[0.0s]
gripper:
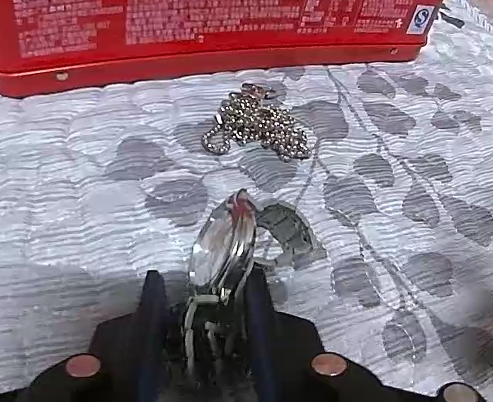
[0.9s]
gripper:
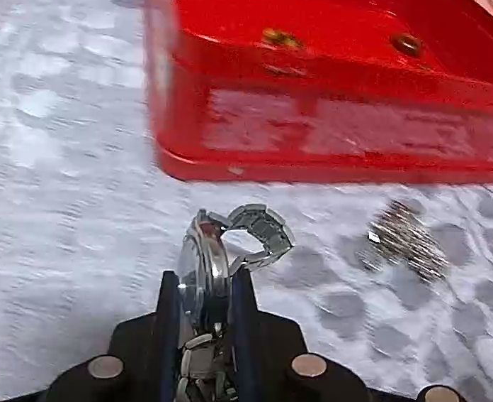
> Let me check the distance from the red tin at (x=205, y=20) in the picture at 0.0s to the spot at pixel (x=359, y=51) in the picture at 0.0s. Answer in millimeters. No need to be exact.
Around 94 millimeters.
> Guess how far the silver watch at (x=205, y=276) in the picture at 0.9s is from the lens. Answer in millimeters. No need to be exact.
Around 107 millimeters.
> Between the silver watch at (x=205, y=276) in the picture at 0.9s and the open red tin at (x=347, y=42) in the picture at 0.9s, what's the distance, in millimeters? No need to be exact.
Around 271 millimeters.
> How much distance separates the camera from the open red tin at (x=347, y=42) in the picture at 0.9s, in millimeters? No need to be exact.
Around 320 millimeters.
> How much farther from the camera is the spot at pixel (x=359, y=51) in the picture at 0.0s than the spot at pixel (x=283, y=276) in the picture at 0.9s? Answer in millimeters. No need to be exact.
55 millimeters.
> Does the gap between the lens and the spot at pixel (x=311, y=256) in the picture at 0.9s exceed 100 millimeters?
Yes.
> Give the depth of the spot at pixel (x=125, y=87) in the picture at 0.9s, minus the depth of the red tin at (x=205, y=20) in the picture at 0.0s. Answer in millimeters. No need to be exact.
49 millimeters.
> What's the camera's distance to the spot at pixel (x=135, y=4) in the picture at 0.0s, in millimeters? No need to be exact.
Around 152 millimeters.
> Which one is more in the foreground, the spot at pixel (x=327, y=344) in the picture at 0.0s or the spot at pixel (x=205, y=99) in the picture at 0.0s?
The spot at pixel (x=327, y=344) in the picture at 0.0s.
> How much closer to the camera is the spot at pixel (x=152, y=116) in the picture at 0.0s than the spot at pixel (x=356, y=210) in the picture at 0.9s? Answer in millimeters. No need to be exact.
29 millimeters.
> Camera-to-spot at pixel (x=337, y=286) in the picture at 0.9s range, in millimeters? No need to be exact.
Around 169 millimeters.
